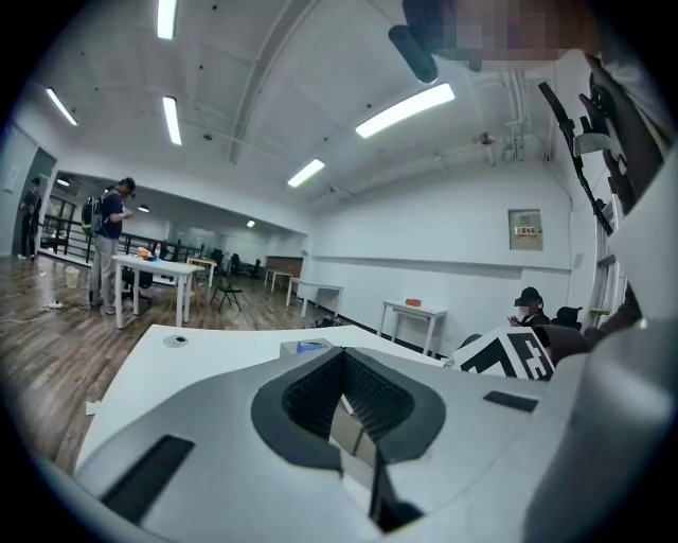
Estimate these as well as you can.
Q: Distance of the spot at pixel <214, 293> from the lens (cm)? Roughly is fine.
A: About 248 centimeters from the camera.
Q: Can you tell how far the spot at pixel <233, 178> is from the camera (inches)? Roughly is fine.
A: Estimated at 129 inches.
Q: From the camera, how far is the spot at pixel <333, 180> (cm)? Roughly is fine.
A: Close to 358 centimeters.
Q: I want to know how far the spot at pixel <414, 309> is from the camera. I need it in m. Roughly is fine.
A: 1.94 meters from the camera.
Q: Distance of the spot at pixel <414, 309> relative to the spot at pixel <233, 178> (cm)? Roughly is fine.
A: Approximately 481 centimeters.
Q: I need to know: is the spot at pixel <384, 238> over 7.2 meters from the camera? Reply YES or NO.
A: NO.
